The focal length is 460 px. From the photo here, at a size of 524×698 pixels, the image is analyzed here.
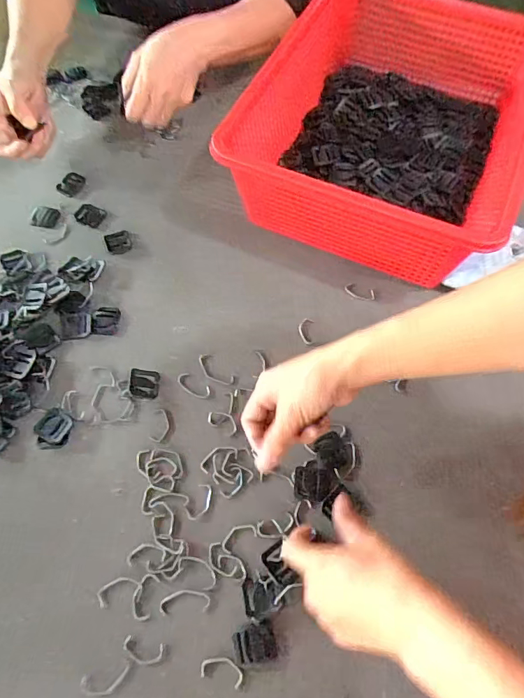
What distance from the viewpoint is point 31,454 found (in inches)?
17.91

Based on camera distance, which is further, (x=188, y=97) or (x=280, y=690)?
(x=188, y=97)

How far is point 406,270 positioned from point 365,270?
4.7 centimetres

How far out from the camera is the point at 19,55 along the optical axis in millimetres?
586

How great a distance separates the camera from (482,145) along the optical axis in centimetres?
59.2

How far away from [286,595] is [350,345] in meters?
0.22

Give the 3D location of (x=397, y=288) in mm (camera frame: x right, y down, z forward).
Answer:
(157, -70, 535)

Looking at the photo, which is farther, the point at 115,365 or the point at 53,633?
the point at 115,365

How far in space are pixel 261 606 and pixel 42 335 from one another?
354 mm

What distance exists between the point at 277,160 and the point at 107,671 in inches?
22.40

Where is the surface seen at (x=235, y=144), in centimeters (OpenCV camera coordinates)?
(-2.9, -22.4, 50.5)

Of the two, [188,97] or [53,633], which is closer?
[53,633]

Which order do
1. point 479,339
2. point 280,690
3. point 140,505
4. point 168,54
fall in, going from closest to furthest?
point 479,339 < point 280,690 < point 140,505 < point 168,54

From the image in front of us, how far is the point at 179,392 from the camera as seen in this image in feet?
1.58

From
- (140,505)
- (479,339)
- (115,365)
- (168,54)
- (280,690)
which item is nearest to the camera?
(479,339)

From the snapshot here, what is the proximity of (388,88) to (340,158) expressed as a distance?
159mm

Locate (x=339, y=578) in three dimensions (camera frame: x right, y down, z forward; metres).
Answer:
(0.055, 0.162, 0.324)

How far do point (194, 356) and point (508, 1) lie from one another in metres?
2.42

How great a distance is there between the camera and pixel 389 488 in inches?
17.58

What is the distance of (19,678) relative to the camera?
376 millimetres

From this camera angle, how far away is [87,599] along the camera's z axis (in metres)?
0.40

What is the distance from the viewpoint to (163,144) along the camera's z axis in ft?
2.08

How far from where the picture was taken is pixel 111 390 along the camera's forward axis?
482 millimetres
